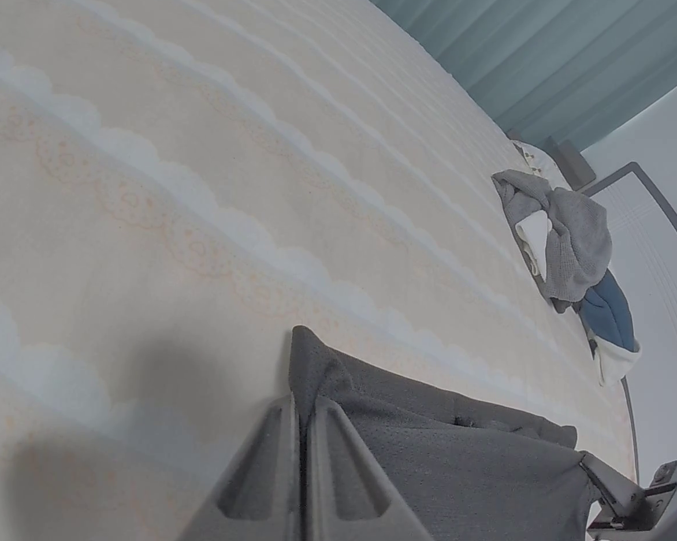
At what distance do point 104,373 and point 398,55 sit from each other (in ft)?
2.08

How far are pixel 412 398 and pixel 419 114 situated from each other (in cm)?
34.3

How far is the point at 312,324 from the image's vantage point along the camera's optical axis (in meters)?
0.12

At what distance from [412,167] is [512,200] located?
26.9 centimetres

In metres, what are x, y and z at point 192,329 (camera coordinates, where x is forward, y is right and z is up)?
(0.086, -0.045, -0.019)

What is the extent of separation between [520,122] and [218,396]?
5.823ft

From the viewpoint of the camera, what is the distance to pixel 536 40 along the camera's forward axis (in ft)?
3.21

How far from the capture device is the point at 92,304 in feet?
0.22

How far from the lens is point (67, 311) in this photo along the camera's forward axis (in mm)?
63

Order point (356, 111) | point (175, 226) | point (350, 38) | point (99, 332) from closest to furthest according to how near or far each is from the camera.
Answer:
point (99, 332), point (175, 226), point (356, 111), point (350, 38)

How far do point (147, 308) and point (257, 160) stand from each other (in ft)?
0.28

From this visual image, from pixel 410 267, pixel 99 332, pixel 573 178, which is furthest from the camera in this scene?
pixel 573 178

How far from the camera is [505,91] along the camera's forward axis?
47.59 inches

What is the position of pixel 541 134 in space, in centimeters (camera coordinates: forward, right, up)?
(136.6, 111.1, 70.3)

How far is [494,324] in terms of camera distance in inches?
9.02

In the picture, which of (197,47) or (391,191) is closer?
(197,47)

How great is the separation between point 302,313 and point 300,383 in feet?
0.10

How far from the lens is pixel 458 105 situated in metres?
0.64

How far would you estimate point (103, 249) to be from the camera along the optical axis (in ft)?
0.25

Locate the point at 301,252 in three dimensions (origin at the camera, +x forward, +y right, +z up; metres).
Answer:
(0.128, -0.016, 0.008)

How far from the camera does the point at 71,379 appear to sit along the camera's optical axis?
5.8 centimetres

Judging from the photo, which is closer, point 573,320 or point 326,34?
point 326,34
